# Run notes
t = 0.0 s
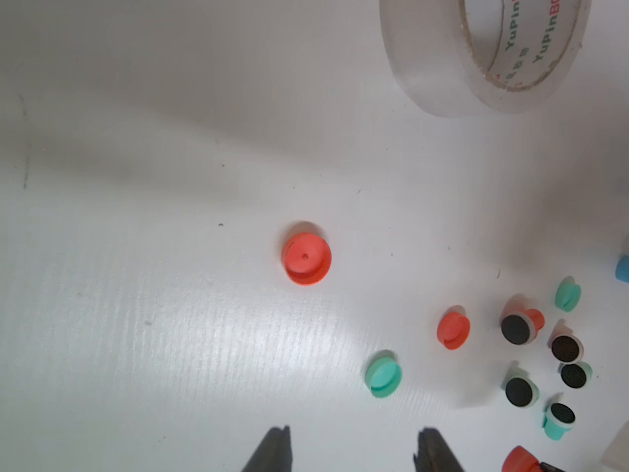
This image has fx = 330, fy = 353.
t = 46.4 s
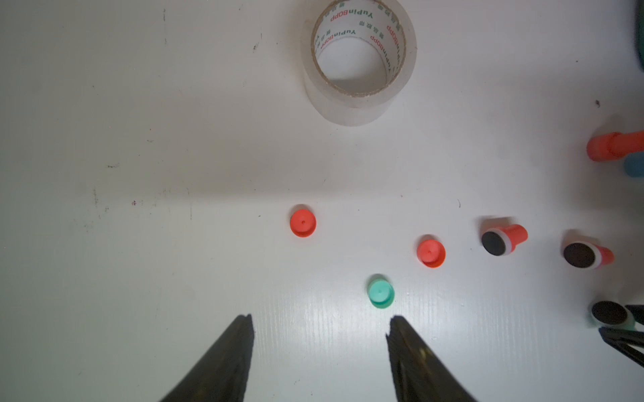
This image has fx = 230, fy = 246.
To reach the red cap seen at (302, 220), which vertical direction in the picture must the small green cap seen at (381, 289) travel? up
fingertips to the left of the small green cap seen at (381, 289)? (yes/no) yes
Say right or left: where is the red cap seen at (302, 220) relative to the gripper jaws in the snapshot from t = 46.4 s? left
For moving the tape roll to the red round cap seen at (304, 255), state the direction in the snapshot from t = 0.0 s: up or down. down
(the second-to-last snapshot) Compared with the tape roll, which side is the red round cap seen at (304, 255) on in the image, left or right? left
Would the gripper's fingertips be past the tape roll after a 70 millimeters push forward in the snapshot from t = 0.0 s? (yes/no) no
